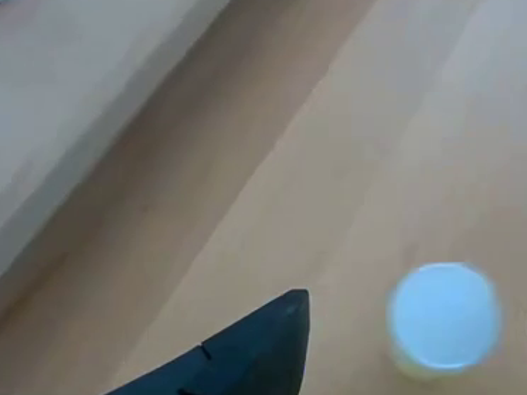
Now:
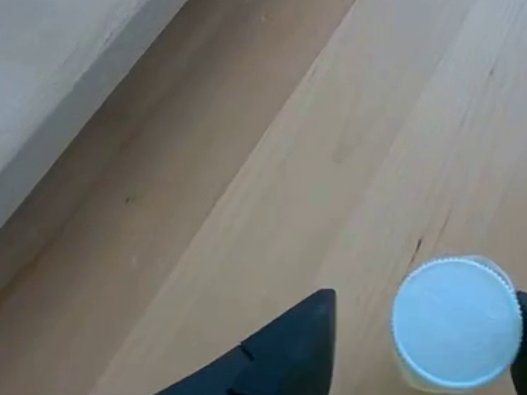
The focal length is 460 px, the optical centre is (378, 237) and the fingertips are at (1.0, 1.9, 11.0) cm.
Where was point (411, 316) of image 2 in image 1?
[410, 313]
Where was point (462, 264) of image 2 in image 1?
[454, 265]
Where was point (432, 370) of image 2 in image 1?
[429, 356]
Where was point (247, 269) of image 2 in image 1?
[253, 271]
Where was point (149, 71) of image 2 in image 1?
[167, 89]
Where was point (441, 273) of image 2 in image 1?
[432, 276]
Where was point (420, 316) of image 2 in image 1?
[419, 313]
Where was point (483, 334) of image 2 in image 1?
[470, 323]
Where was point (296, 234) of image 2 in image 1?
[299, 240]
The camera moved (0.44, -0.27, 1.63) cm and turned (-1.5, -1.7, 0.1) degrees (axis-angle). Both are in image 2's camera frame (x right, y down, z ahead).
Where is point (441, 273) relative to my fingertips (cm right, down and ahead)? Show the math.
Match in image 1: (432, 276)
Lens distortion: small
Corrected for the turn = (432, 276) rotated by (1.5, 1.7, -0.1) degrees = (446, 264)
Disparity in y = 264 - 273 = -9 px, too small to triangulate
Estimated depth ≈ 9.7 cm
Right of the camera = (x - centre x) · depth / focal length = (441 - 378) · 9.7 / 460 = 1.3 cm
Down from the camera = (y - centre y) · depth / focal length = (273 - 237) · 9.7 / 460 = 0.8 cm
Offset = (right, down, depth) - fingertips = (1.3, 0.8, 9.7) - (1.0, 1.9, 11.0) = (0.3, -1.1, -1.3) cm
Would closing now pinch that exact spot? maybe
